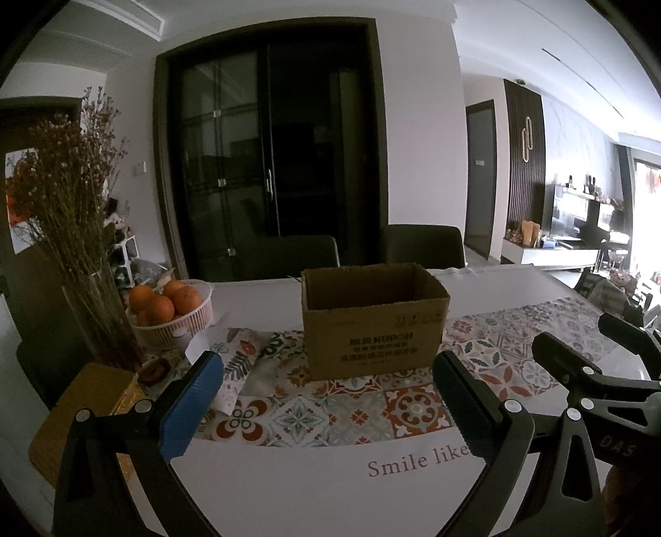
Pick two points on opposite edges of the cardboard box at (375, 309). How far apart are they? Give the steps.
Real size ≈ 20.9 cm
Edges: (372, 264), (380, 374)
Size in pixels = √((380 − 372)² + (374 − 264)²) = 110 px
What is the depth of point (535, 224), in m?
1.971
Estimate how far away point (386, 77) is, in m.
1.175
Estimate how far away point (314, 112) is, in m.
1.422
